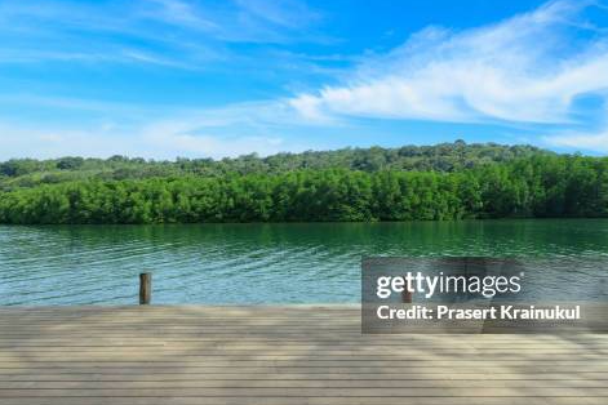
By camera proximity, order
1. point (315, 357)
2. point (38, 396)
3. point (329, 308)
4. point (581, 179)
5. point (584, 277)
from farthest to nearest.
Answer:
point (581, 179) > point (584, 277) > point (329, 308) > point (315, 357) > point (38, 396)

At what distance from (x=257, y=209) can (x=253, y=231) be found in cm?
2171

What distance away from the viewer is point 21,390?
4.31m

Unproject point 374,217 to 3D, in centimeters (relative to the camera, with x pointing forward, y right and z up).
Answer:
(7531, 1080, -230)

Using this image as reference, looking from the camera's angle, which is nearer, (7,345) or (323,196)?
(7,345)

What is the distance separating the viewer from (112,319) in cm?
700

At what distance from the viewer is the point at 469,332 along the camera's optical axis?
6188mm

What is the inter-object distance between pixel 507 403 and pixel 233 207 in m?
73.4

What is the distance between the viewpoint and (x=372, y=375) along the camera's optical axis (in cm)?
466

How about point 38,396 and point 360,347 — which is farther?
point 360,347

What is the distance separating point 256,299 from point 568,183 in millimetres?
71413

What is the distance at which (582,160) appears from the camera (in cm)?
8037

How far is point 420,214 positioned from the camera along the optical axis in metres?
74.2

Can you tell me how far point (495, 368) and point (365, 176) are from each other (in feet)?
248

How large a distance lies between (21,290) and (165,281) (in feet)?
19.1

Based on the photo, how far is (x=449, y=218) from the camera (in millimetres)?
74373

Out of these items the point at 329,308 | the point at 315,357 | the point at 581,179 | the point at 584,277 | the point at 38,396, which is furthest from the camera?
the point at 581,179

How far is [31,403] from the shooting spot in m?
4.02

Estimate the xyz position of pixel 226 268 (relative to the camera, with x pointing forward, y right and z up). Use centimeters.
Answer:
(2533, -403, -346)

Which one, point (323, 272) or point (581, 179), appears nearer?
point (323, 272)

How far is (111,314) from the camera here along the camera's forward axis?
288 inches

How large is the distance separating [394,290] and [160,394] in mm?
8735

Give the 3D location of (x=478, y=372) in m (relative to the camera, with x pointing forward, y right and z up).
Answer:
(4.77, 1.68, -1.64)
